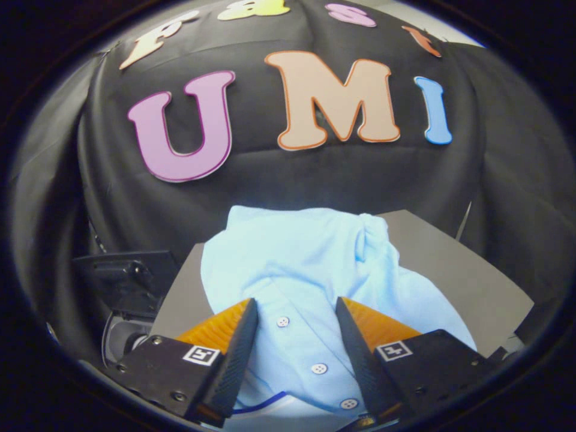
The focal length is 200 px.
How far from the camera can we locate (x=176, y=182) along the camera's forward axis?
1.415 ft

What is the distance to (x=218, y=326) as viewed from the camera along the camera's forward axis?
99 mm

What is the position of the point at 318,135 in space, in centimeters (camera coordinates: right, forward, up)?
(6.6, 40.7, 20.8)

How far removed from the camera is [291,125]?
0.39 meters

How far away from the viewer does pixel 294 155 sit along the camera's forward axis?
429mm

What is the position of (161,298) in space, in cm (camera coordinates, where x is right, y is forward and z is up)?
(-27.4, 31.8, -19.5)

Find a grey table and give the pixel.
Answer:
(468, 282)

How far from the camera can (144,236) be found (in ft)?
1.55

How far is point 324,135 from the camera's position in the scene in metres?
0.41

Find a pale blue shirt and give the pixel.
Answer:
[300,270]

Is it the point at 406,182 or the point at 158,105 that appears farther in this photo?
the point at 406,182

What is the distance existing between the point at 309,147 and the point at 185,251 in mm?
463

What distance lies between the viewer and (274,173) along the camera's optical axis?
0.45m

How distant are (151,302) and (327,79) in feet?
2.27

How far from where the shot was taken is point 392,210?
520 millimetres

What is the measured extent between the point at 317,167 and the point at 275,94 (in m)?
0.22

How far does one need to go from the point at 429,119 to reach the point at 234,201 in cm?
62.3
